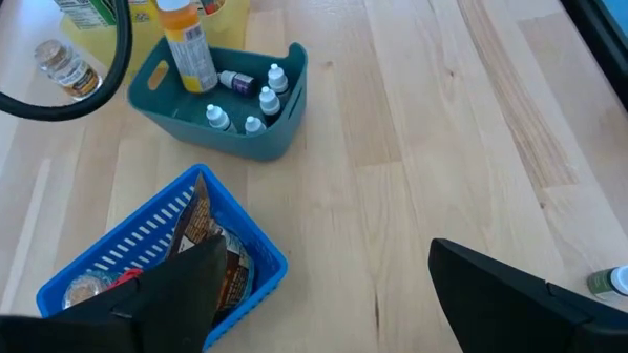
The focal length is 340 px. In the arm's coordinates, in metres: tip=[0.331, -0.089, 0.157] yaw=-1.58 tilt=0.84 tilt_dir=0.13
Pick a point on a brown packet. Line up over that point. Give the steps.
Brown packet: pixel (200, 227)
Spot straight below the gripper: (342, 318)
Offset right in the image ≈ -0.080 m
Offset up in the image ≈ 0.042 m
Image right, in the arm's axes = (cos(yaw), sin(yaw)) = (cos(-1.58), sin(-1.58)) = (-0.009, -1.000)
Image up, in the arm's axes = (-sin(yaw), cos(yaw)) = (1.000, -0.009)
Move = offset right × image right + offset up × image up = -0.080 × (-0.009, -1.000) + 0.042 × (1.000, -0.009) = (0.043, 0.080) m
New position = tip + move = (0.331, -0.089) + (0.043, 0.080) = (0.374, -0.009) m
Distance to move = √(0.043² + 0.080²) = 0.091 m
Lined up already (within 0.02 m)? 0.091 ≥ 0.02, so no
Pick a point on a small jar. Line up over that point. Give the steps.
Small jar: pixel (64, 64)
Spot straight below the gripper: (342, 318)
Offset right in the image ≈ -0.277 m
Offset up in the image ≈ 0.251 m
Image right, in the arm's axes = (cos(yaw), sin(yaw)) = (cos(-1.58), sin(-1.58)) = (-0.009, -1.000)
Image up, in the arm's axes = (-sin(yaw), cos(yaw)) = (1.000, -0.009)
Move = offset right × image right + offset up × image up = -0.277 × (-0.009, -1.000) + 0.251 × (1.000, -0.009) = (0.253, 0.275) m
New position = tip + move = (0.331, -0.089) + (0.253, 0.275) = (0.584, 0.186) m
Distance to move = √(0.253² + 0.275²) = 0.374 m
Lined up already (within 0.02 m)? 0.374 ≥ 0.02, so no
